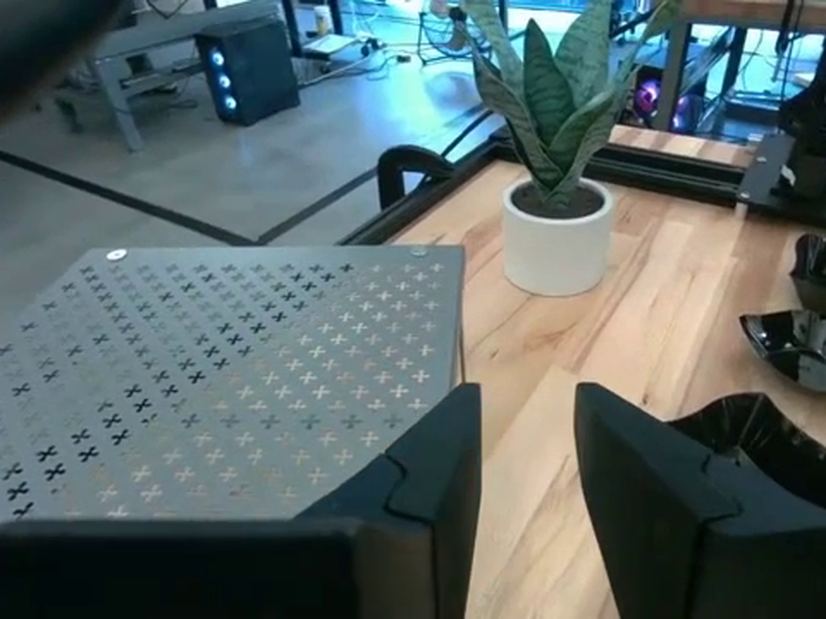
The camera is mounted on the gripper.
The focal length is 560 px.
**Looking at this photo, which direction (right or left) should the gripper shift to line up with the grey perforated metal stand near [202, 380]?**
left

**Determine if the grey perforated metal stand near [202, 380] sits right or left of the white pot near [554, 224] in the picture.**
left

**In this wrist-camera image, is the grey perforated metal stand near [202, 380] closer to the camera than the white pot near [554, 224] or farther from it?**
closer

